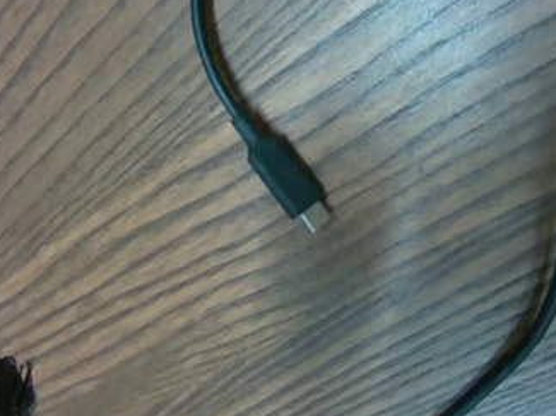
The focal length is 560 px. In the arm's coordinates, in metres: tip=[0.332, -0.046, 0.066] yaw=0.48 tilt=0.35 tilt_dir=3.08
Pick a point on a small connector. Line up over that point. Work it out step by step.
Small connector: at (279, 166)
Going straight down, the gripper lands at: (389, 246)
Offset right in the image: about -0.033 m
Offset up in the image: about 0.023 m
Image right, in the arm's axes = (cos(yaw), sin(yaw)) = (cos(0.48), sin(0.48)) = (0.887, 0.462)
Image up, in the arm's axes = (-sin(yaw), cos(yaw)) = (-0.462, 0.887)
Move = offset right * image right + offset up * image up = -0.033 * (0.887, 0.462) + 0.023 * (-0.462, 0.887) = (-0.040, 0.005) m
Target = tip + move = (0.332, -0.046) + (-0.040, 0.005) = (0.292, -0.041) m
Distance to move = sqrt((-0.040)^2 + 0.005^2) = 0.040 m
Lined up already (within 0.02 m)? 0.040 >= 0.02, so no
